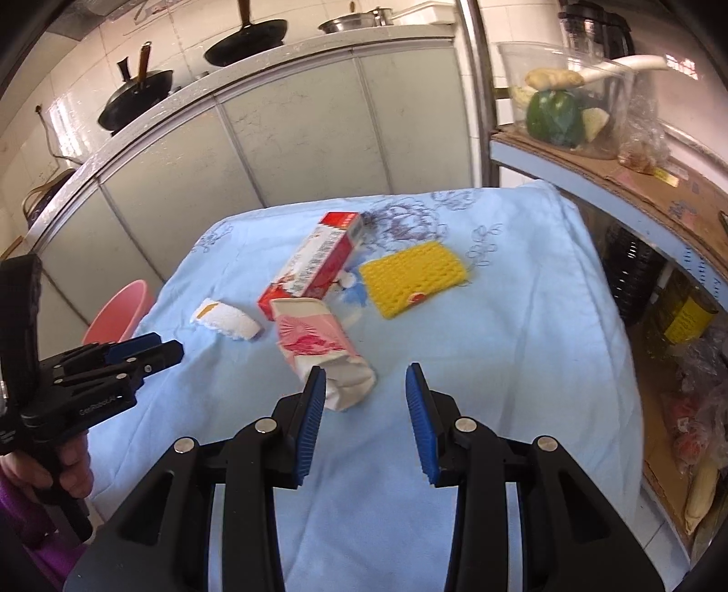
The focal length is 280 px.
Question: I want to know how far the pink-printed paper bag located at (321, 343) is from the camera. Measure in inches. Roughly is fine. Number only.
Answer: 7

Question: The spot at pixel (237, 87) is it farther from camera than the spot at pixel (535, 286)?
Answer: Yes

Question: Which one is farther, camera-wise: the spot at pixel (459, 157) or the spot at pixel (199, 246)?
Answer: spot at pixel (459, 157)

